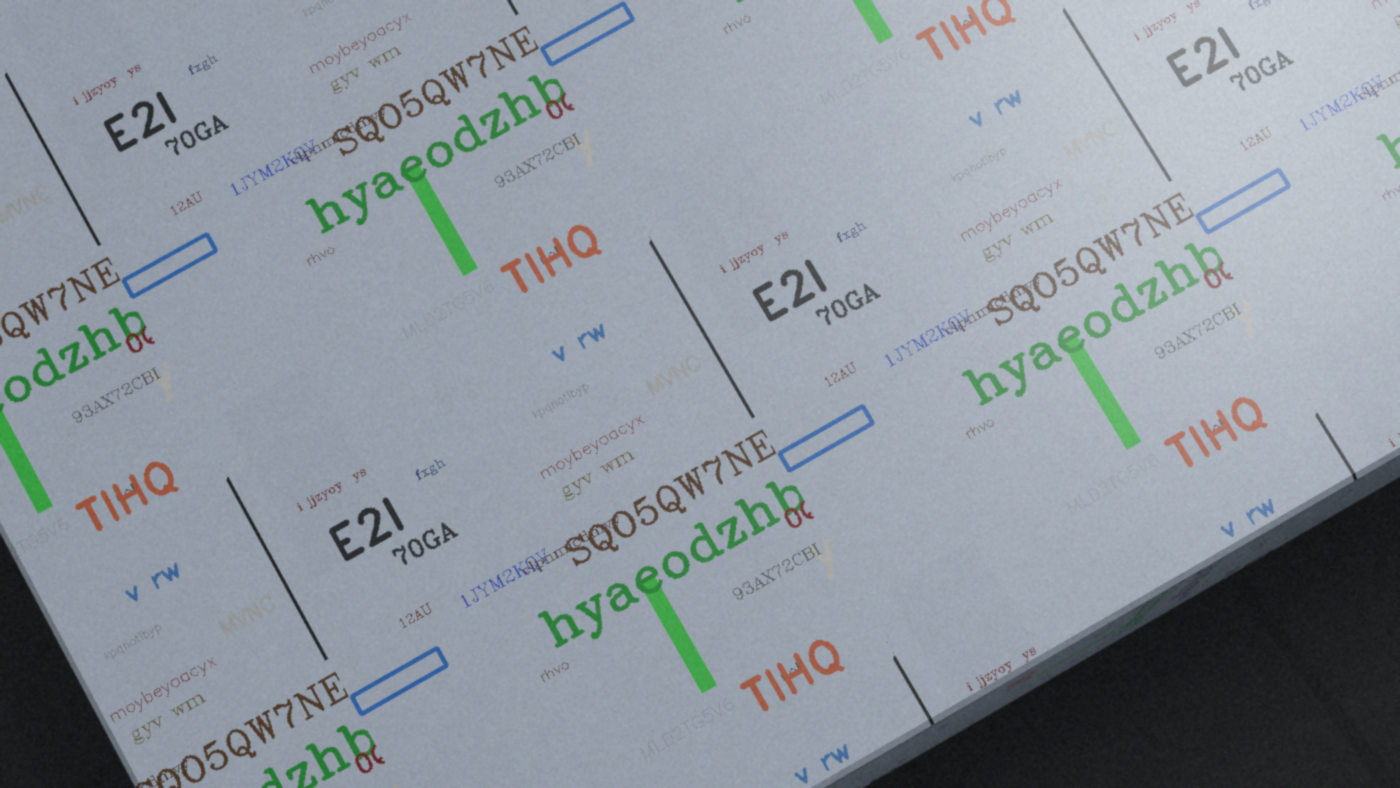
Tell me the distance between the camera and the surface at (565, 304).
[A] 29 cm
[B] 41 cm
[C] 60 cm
[B] 41 cm
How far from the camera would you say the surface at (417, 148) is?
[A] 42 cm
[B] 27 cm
[A] 42 cm
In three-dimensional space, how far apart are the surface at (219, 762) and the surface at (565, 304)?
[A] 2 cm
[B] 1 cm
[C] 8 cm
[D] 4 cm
[C] 8 cm
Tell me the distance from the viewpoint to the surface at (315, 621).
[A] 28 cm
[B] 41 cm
[B] 41 cm
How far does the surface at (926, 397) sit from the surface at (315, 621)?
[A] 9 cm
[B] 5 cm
[A] 9 cm
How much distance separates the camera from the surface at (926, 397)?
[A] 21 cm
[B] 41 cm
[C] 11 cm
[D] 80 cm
[B] 41 cm
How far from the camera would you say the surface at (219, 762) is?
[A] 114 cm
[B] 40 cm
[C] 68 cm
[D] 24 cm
[B] 40 cm
